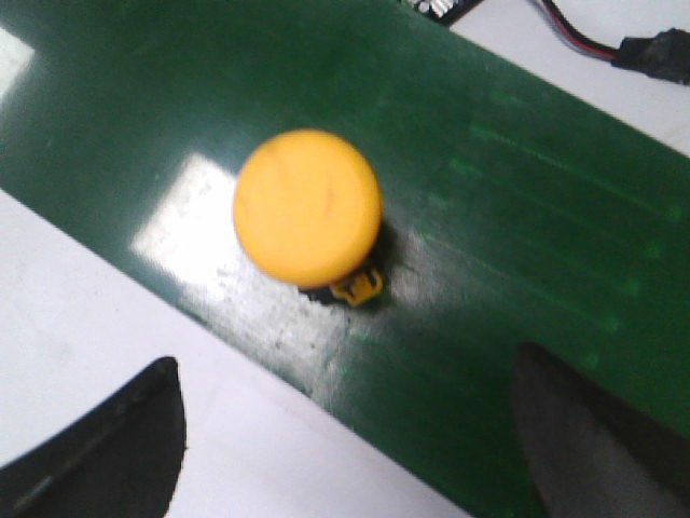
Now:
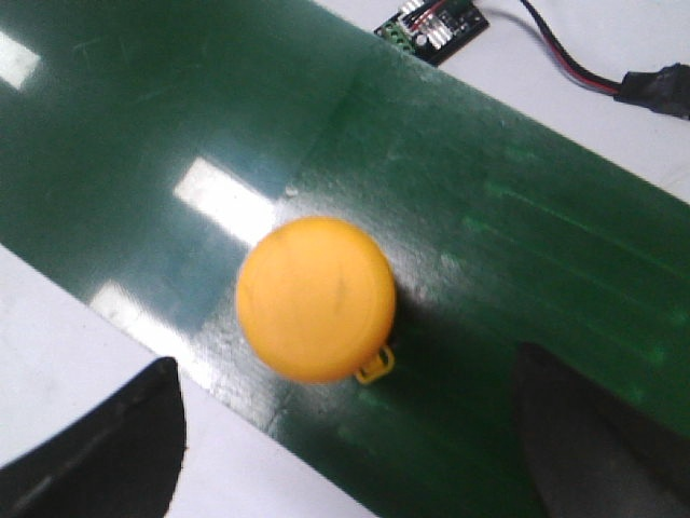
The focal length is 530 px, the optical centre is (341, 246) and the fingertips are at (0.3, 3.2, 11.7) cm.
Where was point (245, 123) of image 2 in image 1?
[239, 71]
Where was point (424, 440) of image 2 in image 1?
[412, 371]
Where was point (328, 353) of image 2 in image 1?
[317, 256]
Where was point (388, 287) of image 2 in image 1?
[374, 201]
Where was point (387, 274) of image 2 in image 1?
[373, 189]
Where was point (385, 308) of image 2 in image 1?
[370, 220]
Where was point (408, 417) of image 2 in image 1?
[396, 349]
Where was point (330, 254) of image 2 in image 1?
[320, 164]
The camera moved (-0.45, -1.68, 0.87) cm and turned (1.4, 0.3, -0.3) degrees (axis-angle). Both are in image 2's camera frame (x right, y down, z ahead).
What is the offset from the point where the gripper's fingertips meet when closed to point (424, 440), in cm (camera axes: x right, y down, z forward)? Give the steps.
Match in image 1: (412, 371)
Lens distortion: small
Corrected for the turn = (412, 371) rotated by (-1.4, -0.3, 0.3) degrees = (409, 385)
Disparity in y = 385 - 440 = -55 px
Pixels from centre = 385 - 246 = 139 px
Depth = (focal length * move down - pixels from centre * move ahead) / disparity = (530 * (-1.68) - 139 * 0.87) / (-55) = (-890.4 - 120.93) / (-55) = -1011.33 / (-55) = 18.4 cm
Right of the camera = (x - centre x) * depth / focal length = (424 - 341) * 18.4 / 530 = 2.9 cm
Down from the camera = (y - centre y) * depth / focal length = (440 - 246) * 18.4 / 530 = 6.7 cm
Offset = (right, down, depth) - fingertips = (2.9, 6.7, 18.4) - (0.3, 3.2, 11.7) = (2.6, 3.5, 6.7) cm
Is that point where the fingertips would close? no
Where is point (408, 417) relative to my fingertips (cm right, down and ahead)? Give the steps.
Match in image 1: (396, 349)
Lens distortion: small
Corrected for the turn = (396, 349) rotated by (-1.4, -0.3, 0.3) degrees = (393, 363)
Disparity in y = 363 - 417 = -54 px
Pixels from centre = 363 - 246 = 117 px
Depth = (focal length * move down - pixels from centre * move ahead) / disparity = (530 * (-1.68) - 117 * 0.87) / (-54) = (-890.4 - 101.79) / (-54) = -992.19 / (-54) = 18.4 cm
Right of the camera = (x - centre x) * depth / focal length = (408 - 341) * 18.4 / 530 = 2.3 cm
Down from the camera = (y - centre y) * depth / focal length = (417 - 246) * 18.4 / 530 = 5.9 cm
Offset = (right, down, depth) - fingertips = (2.3, 5.9, 18.4) - (0.3, 3.2, 11.7) = (2.0, 2.7, 6.7) cm
Is that point where the fingertips would close? no
